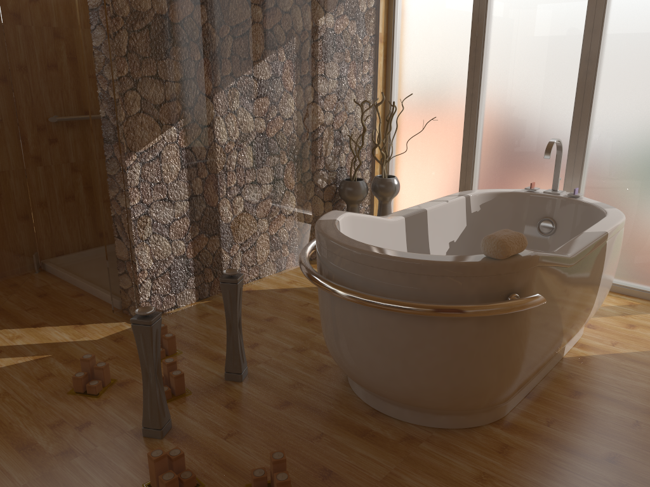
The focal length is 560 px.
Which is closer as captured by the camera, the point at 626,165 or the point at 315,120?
the point at 626,165

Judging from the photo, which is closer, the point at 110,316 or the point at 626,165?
the point at 110,316

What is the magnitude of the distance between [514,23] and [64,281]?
3.15m

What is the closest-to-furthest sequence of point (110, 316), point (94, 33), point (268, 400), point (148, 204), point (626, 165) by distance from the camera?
point (268, 400) → point (94, 33) → point (148, 204) → point (110, 316) → point (626, 165)

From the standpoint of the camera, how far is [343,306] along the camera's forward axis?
1.95 m

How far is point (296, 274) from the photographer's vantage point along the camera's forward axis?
141 inches

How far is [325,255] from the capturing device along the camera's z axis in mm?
1997

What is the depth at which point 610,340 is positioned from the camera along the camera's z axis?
2.72 meters

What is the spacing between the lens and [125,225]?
2718 millimetres

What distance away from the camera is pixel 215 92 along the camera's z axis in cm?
294

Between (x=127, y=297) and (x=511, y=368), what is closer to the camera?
(x=511, y=368)

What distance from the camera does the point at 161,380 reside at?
198 centimetres

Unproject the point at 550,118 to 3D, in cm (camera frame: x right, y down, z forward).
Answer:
(135, -75, 338)

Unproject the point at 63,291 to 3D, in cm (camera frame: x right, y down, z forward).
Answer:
(-153, 28, 330)

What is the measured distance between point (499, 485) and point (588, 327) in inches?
54.6

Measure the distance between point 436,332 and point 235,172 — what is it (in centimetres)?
174

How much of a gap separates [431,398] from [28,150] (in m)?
2.91

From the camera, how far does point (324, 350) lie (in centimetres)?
261

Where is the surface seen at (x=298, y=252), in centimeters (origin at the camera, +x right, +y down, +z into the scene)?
(-18, 6, 368)

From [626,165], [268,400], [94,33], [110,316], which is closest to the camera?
[268,400]

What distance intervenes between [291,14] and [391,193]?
131 cm

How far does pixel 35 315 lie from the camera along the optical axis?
9.77 ft

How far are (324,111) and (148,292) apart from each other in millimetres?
1597
